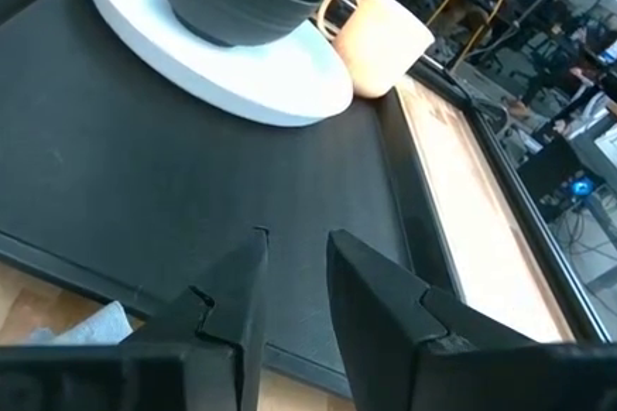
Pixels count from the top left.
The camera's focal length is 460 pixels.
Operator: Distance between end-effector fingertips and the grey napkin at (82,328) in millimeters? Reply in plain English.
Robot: The grey napkin at (82,328) is 97 mm away.
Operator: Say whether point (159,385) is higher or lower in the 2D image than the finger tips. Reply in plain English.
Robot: Point (159,385) is lower in the 2D image.
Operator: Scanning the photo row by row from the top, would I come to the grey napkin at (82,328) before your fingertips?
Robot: No.
